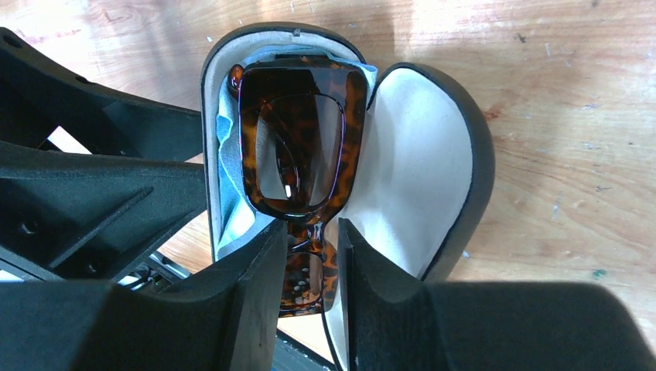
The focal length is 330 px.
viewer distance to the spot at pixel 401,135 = 113 mm.
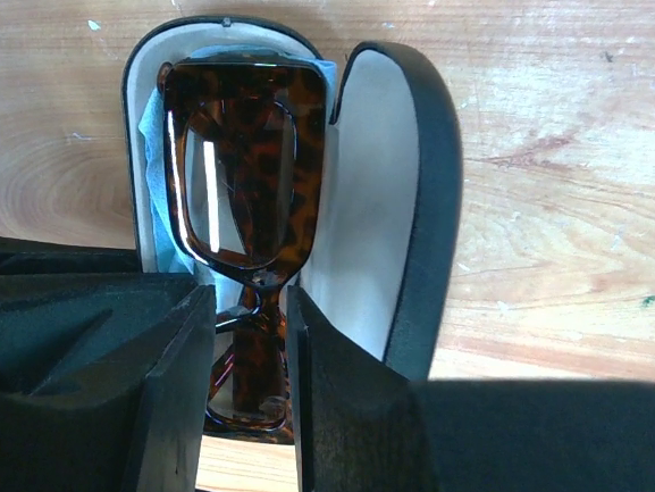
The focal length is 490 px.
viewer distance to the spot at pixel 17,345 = 127 mm.
